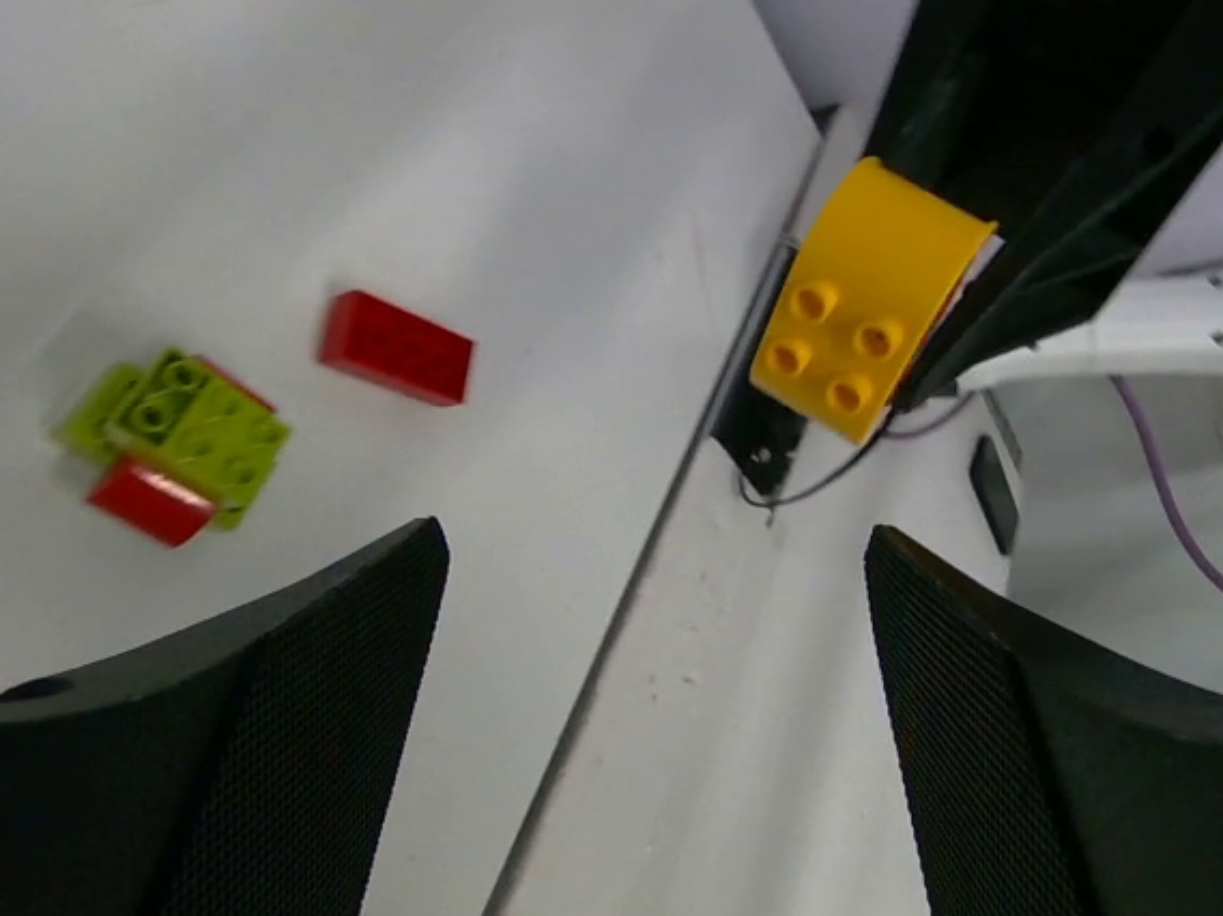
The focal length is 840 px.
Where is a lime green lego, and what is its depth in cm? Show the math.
Position in the image: (188, 422)
Edges: (134, 385), (262, 482)
Apparent span = √((262 - 134)² + (482 - 385)²) = 161 px
True span ≈ 4.8 cm
Depth = focal length × true span / apparent span = 840 × 4.8 / 161 = 25.0 cm
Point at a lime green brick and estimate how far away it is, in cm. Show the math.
Position in the image: (78, 433)
Edges: (79, 453), (143, 372)
Apparent span = √((143 - 79)² + (453 - 372)²) = 103 px
True span ≈ 3.4 cm
Depth = focal length × true span / apparent span = 840 × 3.4 / 103 = 27.7 cm
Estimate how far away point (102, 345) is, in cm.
29.5
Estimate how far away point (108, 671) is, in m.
0.082
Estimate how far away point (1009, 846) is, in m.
0.084
